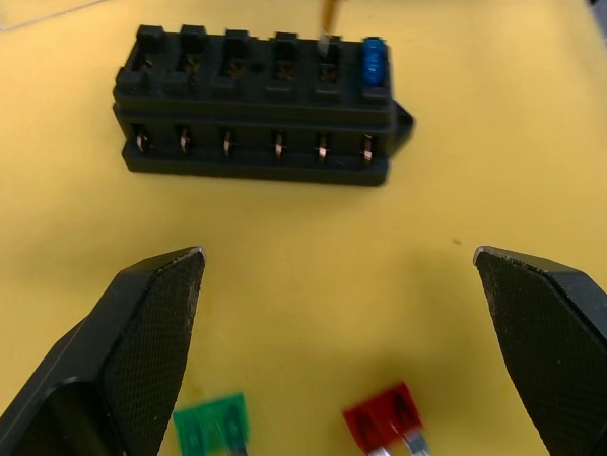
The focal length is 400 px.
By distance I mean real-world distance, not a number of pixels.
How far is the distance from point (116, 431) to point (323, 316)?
0.069 meters

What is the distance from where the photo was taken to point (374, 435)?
99 millimetres

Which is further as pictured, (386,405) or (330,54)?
(330,54)

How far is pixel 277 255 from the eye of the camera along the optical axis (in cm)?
13.1

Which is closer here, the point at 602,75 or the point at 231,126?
the point at 231,126

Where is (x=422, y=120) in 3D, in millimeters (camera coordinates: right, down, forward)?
(47, -43, 157)

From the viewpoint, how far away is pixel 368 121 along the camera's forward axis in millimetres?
124

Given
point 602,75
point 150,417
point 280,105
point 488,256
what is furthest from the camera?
point 602,75

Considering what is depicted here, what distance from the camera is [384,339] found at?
113mm

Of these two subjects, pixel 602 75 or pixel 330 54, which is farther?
pixel 602 75

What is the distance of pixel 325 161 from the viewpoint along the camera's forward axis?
13.4cm

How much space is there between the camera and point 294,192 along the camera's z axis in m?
0.142

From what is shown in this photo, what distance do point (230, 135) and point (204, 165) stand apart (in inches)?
0.55

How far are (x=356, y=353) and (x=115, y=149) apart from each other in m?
0.118

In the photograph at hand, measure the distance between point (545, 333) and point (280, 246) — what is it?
8.1 cm

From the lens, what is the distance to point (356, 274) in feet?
0.411

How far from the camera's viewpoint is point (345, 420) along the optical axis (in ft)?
0.342

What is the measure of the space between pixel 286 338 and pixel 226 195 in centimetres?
5.5

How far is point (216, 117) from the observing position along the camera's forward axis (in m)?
0.127

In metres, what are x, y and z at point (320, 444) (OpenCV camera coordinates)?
(0.004, 0.056, 0.103)

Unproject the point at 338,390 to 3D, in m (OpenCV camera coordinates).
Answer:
(0.009, 0.044, 0.109)

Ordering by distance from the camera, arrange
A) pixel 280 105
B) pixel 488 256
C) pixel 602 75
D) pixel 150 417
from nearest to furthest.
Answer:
pixel 150 417 < pixel 488 256 < pixel 280 105 < pixel 602 75

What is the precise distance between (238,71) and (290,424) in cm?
10.9
